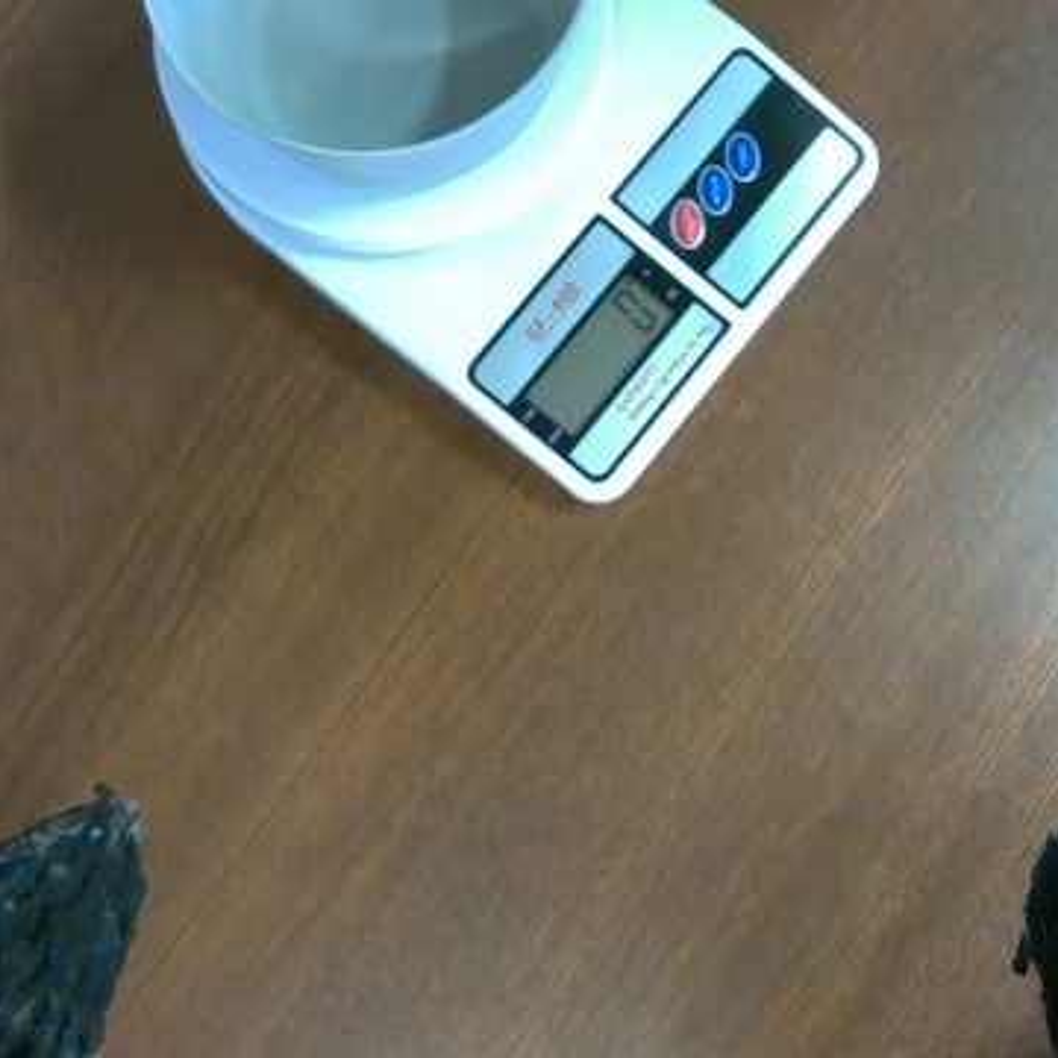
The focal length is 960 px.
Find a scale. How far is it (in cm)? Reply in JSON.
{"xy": [621, 239], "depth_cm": 30.4}
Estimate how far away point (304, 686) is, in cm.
31.0
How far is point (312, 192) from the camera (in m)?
0.283
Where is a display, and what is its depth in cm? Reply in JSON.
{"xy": [630, 321], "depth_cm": 30.4}
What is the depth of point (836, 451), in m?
0.318
